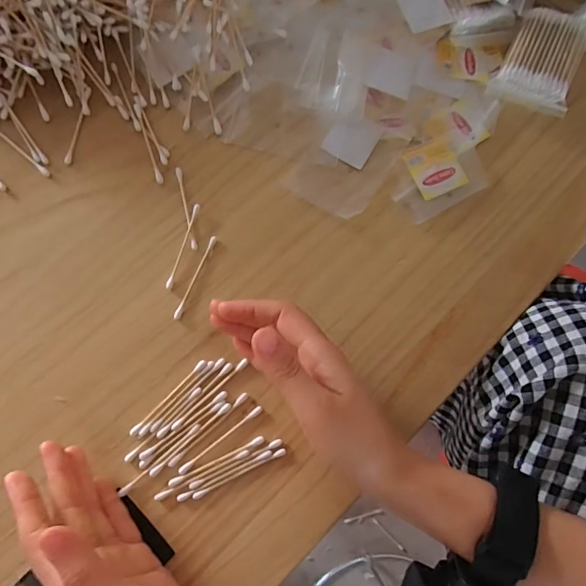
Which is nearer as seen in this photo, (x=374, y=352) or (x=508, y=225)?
(x=374, y=352)

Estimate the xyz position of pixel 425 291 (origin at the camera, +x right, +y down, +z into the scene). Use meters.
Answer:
(0.100, 0.000, 0.330)

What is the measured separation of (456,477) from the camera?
23.9 cm

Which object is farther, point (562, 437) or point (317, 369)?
point (562, 437)

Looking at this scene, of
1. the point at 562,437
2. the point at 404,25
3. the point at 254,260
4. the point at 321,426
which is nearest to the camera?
the point at 321,426

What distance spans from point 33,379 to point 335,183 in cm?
26.5

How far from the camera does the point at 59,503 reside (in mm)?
239

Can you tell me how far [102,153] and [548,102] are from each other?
36.9cm

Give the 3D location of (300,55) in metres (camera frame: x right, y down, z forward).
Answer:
(0.006, -0.196, 0.372)

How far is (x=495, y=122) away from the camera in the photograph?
1.224 feet

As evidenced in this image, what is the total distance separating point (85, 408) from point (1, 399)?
0.06 metres

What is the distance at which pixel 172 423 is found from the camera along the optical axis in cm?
29.0

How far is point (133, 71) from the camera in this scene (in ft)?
1.19

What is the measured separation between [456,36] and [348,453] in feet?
1.20

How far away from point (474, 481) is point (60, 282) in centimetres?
30.1

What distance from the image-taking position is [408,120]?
36.8 cm

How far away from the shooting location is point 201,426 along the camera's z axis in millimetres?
291

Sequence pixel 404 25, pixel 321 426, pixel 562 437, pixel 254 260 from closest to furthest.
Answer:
1. pixel 321 426
2. pixel 562 437
3. pixel 254 260
4. pixel 404 25

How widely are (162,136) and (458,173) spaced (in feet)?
0.78

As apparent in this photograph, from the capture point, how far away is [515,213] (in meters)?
0.35

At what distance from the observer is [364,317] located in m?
0.32

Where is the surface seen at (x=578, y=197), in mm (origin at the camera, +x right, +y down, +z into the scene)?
(231, -77, 360)

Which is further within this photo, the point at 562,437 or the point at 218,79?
the point at 218,79
